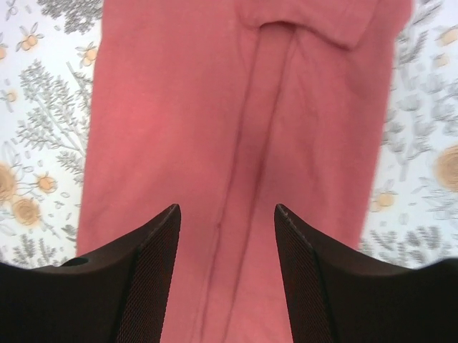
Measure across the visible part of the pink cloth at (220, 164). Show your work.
Actual span ~ 25.8 cm
Opposite edges: (88, 151), (372, 180)
Apparent span = sqrt((372 - 88)**2 + (180 - 151)**2) = 285 px
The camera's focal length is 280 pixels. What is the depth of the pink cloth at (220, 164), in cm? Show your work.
Distance from the camera = focal length * actual span / apparent span = 280 * 25.8 / 285 = 25.3 cm
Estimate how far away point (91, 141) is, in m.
0.263
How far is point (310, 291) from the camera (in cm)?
8.3
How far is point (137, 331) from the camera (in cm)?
8.1
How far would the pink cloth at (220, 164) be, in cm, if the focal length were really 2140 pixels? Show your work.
Distance from the camera = focal length * actual span / apparent span = 2140 * 25.8 / 285 = 193.7 cm
